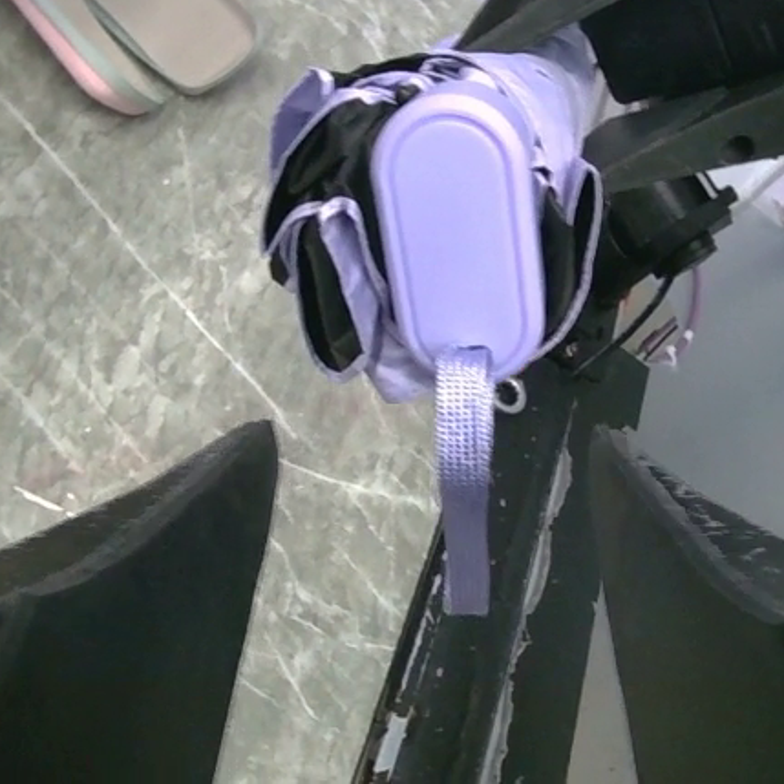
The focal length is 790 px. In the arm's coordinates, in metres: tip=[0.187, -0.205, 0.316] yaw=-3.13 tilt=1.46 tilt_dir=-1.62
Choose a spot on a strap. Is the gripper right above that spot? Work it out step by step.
Strap: at (463, 401)
Going straight down, the gripper lands at: (431, 442)
Gap right in the image ≈ -0.003 m
Gap up in the image ≈ 0.000 m
Image right, in the arm's axes = (cos(yaw), sin(yaw)) = (cos(-3.13), sin(-3.13)) = (-1.000, -0.012)
Image up, in the arm's axes = (-sin(yaw), cos(yaw)) = (0.012, -1.000)
Move = gap right · image right + gap up · image up = -0.003 · (-1.000, -0.012) + 0.000 · (0.012, -1.000) = (0.003, 0.000) m
Target = tip + move = (0.187, -0.205) + (0.003, 0.000) = (0.190, -0.205) m
Distance to move = √(0.003² + 0.000²) = 0.003 m
Lined up (within 0.02 m)? 0.003 < 0.02, so yes
